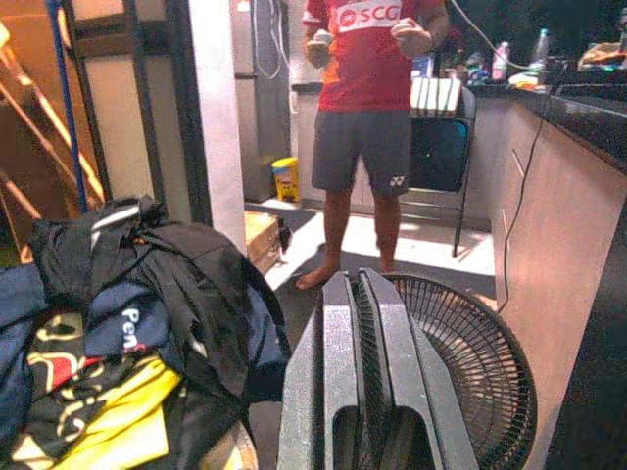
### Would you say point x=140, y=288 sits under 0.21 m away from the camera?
No

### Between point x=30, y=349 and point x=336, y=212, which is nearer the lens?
Point x=30, y=349

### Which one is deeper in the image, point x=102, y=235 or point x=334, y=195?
Point x=334, y=195

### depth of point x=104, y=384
~0.349 m

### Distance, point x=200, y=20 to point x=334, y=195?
~0.704 m

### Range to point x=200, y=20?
~1.079 m

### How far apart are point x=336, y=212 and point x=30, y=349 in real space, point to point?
~1.193 m

